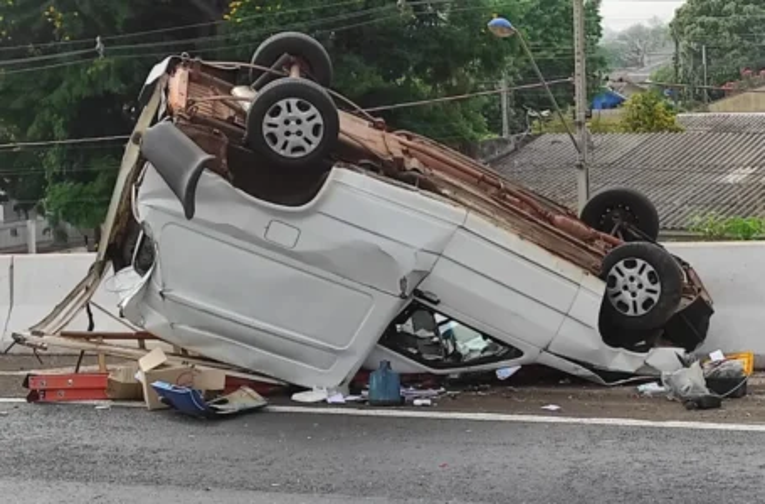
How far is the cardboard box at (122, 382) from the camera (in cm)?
716.8
